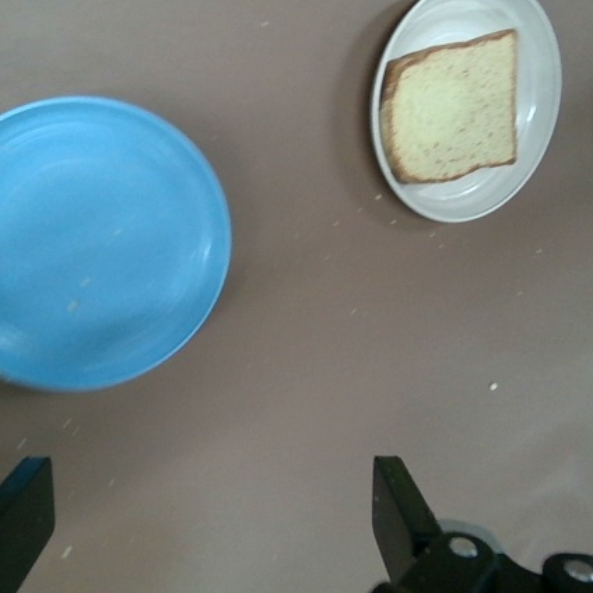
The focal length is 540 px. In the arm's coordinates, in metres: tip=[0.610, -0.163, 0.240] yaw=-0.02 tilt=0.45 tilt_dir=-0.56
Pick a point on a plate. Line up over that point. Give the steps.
Plate: pixel (72, 242)
Going straight down, the gripper lands at: (99, 254)
Offset right in the picture ≈ -0.017 m
Offset up in the picture ≈ 0.011 m
Picture right, in the arm's axes = (cos(yaw), sin(yaw)) = (cos(-0.02), sin(-0.02)) = (1.000, -0.020)
Picture up, in the arm's axes = (-sin(yaw), cos(yaw)) = (0.020, 1.000)
Move = offset right × picture right + offset up × picture up = -0.017 × (1.000, -0.020) + 0.011 × (0.020, 1.000) = (-0.017, 0.011) m
Goal = tip + move = (0.610, -0.163) + (-0.017, 0.011) = (0.593, -0.152) m
Distance to move = √((-0.017)² + 0.011²) = 0.02025 m
Lined up before the move (within 0.02 m)? 0.02025 ≥ 0.02, so no
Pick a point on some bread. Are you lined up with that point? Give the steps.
Bread: pixel (448, 95)
Going straight down, the gripper lands at: (99, 254)
Offset right in the picture ≈ 0.283 m
Offset up in the picture ≈ 0.100 m
Picture right, in the arm's axes = (cos(yaw), sin(yaw)) = (cos(-0.02), sin(-0.02)) = (1.000, -0.020)
Picture up, in the arm's axes = (-sin(yaw), cos(yaw)) = (0.020, 1.000)
Move = offset right × picture right + offset up × picture up = 0.283 × (1.000, -0.020) + 0.100 × (0.020, 1.000) = (0.285, 0.094) m
Goal = tip + move = (0.610, -0.163) + (0.285, 0.094) = (0.895, -0.069) m
Distance to move = √(0.285² + 0.094²) = 0.300 m
Lined up (within 0.02 m)? 0.300 ≥ 0.02, so no
